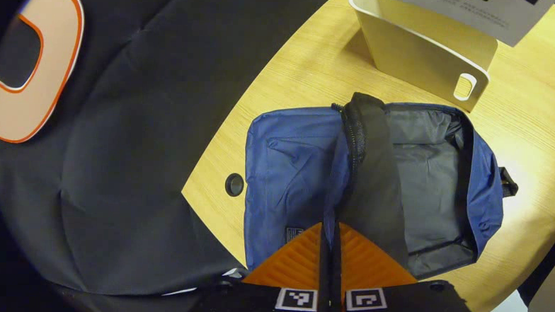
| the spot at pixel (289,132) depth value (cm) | 33.9 |
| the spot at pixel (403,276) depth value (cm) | 7.6 |
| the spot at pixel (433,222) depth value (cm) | 26.7 |
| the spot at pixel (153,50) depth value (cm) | 28.2 |
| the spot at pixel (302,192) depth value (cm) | 32.3 |
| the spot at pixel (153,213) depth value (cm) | 47.8 |
